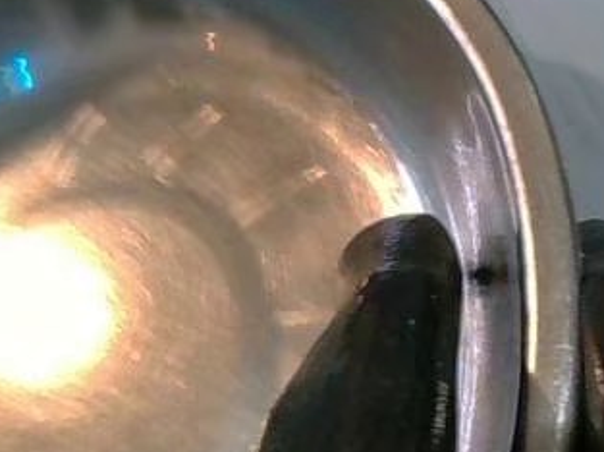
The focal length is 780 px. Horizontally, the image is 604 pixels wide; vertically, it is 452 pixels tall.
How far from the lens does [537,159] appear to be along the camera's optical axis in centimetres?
8.3

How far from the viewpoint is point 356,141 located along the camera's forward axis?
128 millimetres

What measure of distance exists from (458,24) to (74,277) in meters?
0.08

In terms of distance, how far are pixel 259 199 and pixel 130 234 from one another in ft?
0.08

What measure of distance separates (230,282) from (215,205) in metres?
0.02

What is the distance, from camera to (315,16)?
126mm

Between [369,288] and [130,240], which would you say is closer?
[369,288]

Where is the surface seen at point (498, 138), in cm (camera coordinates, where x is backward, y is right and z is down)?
(-8.6, 2.2, -1.0)

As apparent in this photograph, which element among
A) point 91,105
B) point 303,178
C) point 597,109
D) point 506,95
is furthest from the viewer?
point 91,105

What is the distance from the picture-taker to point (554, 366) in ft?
0.23

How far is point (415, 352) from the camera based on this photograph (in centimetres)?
6.8

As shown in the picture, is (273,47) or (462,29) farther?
(273,47)

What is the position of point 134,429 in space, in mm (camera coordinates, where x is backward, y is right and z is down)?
(-124, -25, 31)

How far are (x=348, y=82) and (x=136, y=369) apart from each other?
0.06 m

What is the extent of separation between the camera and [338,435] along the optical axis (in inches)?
2.55

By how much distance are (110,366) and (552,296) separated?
0.08 m

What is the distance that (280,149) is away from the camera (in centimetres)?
13.6

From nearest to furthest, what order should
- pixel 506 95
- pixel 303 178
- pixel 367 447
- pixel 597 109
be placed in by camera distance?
pixel 367 447 → pixel 506 95 → pixel 597 109 → pixel 303 178

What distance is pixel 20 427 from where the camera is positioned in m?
0.13

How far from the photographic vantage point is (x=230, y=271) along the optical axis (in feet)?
0.43

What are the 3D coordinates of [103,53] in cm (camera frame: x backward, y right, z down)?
(-15.7, -3.8, -3.3)

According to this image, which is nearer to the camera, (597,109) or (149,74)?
(597,109)

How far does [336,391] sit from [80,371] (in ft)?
0.25
